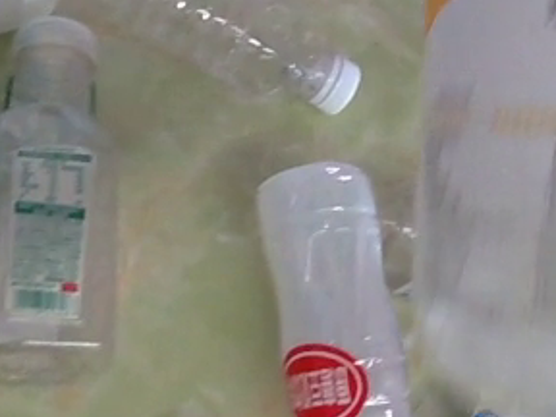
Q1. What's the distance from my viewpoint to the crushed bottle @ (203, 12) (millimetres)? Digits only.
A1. 440

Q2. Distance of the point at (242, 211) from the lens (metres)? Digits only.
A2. 0.393

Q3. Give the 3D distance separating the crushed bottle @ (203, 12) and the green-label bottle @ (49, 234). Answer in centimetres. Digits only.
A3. 20.6

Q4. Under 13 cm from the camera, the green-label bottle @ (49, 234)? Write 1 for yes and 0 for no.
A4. 0

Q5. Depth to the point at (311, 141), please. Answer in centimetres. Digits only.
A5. 43.0

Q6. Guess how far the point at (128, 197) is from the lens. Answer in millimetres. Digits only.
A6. 371

